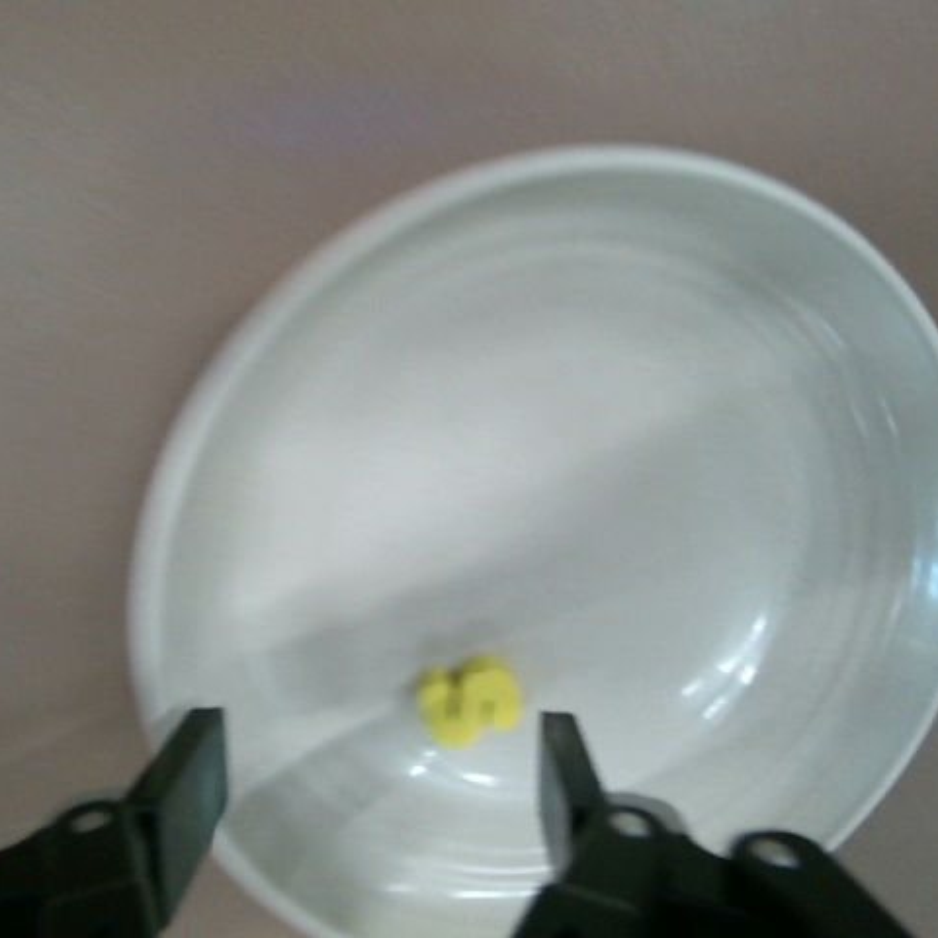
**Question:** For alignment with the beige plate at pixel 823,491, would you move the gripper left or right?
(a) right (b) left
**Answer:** (a)

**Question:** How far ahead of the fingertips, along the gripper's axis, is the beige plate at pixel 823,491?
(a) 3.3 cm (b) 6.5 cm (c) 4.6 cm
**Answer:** (a)

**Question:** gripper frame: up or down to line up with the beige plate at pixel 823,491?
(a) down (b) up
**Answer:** (b)

